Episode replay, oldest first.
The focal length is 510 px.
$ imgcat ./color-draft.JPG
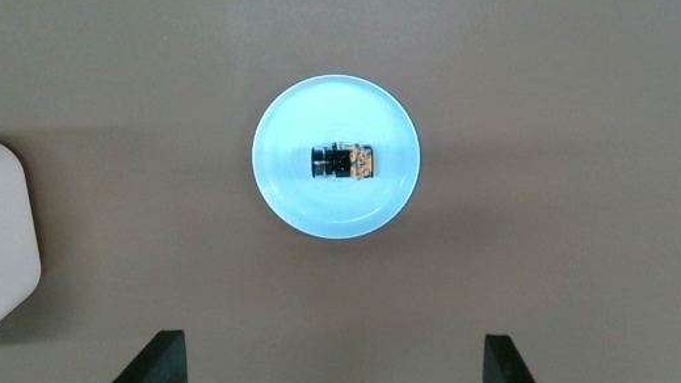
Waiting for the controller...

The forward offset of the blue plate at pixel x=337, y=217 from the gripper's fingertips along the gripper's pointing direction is 16.8 inches.
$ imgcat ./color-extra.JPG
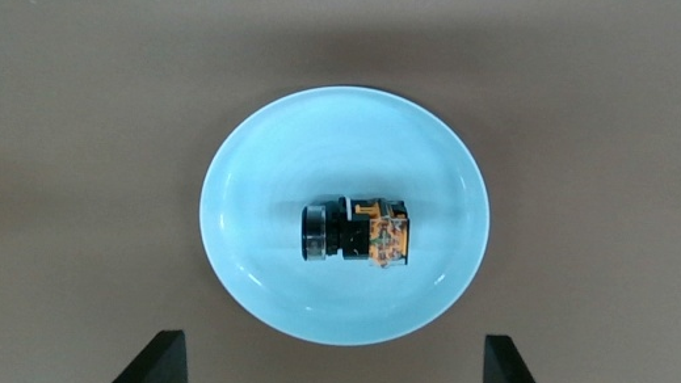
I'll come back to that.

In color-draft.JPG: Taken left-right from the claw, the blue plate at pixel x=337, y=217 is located 1.0 inches left.
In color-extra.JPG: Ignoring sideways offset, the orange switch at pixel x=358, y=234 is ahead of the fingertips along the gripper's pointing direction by 5.8 inches.
